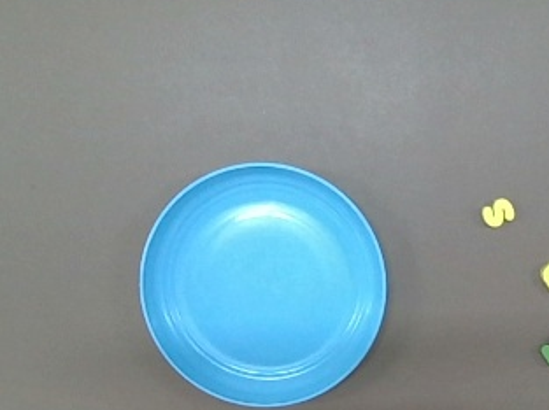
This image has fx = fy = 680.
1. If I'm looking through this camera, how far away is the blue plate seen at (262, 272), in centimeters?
Roughly 56.2cm.
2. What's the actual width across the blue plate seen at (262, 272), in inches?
Around 7.7in, I'd say.
